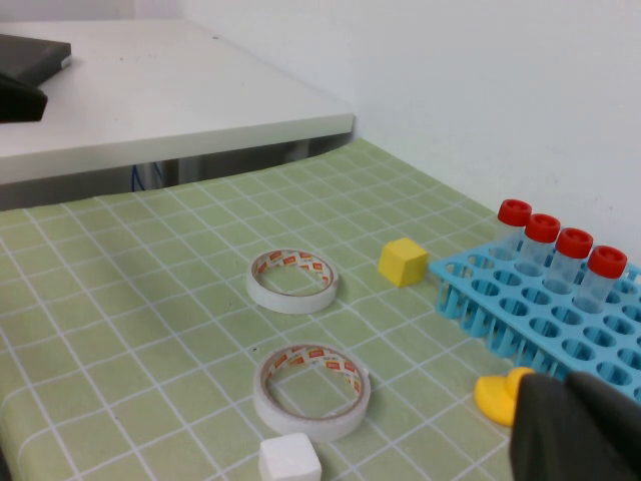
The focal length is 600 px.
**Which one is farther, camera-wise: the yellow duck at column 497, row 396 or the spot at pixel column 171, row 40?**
spot at pixel column 171, row 40

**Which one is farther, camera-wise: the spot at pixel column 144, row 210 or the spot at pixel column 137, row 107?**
spot at pixel column 137, row 107

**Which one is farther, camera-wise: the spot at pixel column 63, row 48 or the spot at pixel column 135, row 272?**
spot at pixel column 63, row 48

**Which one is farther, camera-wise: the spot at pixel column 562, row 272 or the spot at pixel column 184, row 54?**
spot at pixel column 184, row 54

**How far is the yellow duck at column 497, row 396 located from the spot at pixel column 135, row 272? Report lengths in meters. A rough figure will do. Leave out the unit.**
0.37

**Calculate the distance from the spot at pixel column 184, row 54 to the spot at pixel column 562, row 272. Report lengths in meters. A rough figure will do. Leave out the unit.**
0.81

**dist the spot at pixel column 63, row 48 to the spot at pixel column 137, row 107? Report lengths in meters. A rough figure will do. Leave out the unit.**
0.22

